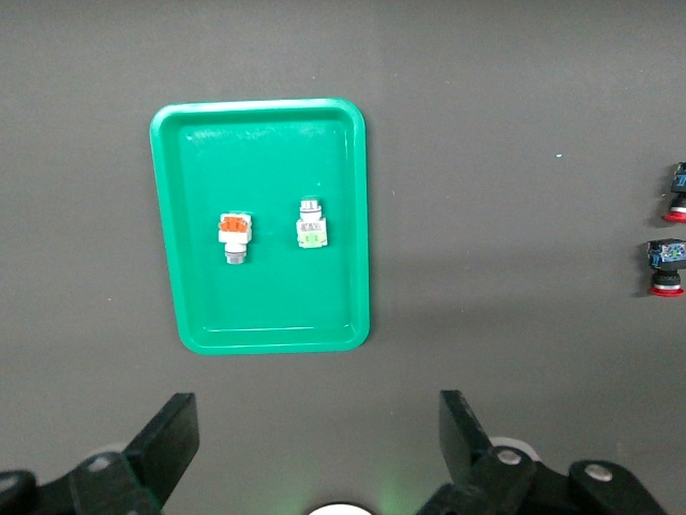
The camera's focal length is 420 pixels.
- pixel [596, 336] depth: 24 inches
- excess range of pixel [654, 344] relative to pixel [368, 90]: 4 inches
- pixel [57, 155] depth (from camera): 21 inches
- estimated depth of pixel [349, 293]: 23 inches
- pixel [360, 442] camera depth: 26 inches
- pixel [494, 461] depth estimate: 4 inches
